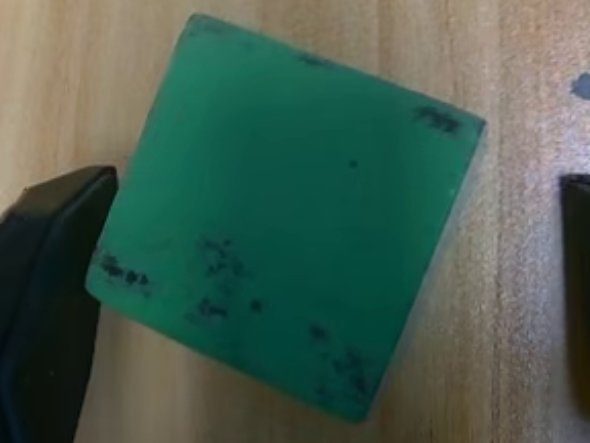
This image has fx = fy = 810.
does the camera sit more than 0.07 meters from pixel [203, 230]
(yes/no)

yes

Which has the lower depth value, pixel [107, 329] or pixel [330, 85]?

pixel [330, 85]

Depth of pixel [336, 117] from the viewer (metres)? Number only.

0.095

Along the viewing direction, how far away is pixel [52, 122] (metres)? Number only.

0.149

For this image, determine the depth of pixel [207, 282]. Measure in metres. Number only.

0.099

